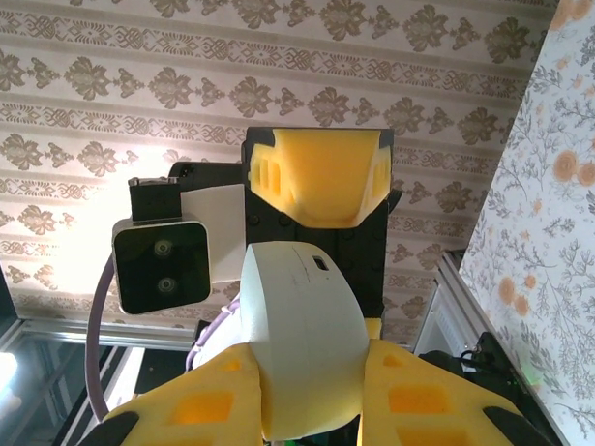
Checking pixel x=13, y=160 against pixel x=553, y=326, the one with less depth is pixel x=553, y=326.
The z-distance from the camera to pixel x=332, y=36 is 60.3 centimetres.
The depth at pixel x=241, y=113 is 66.1 centimetres.
